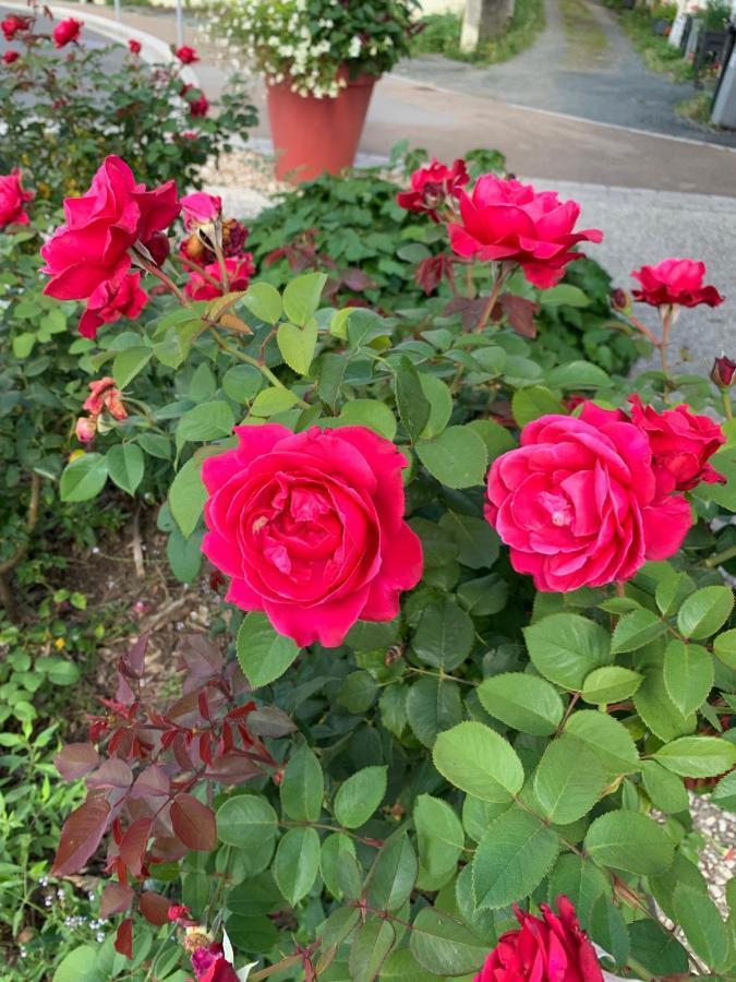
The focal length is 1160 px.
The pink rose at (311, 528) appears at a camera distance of 52.8 cm.
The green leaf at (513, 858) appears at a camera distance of 50.8 cm.
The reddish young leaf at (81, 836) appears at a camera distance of 61.3 cm.
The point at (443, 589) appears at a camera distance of 68.4 cm.
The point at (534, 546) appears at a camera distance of 54.4 cm.
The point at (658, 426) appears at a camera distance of 56.2 cm.
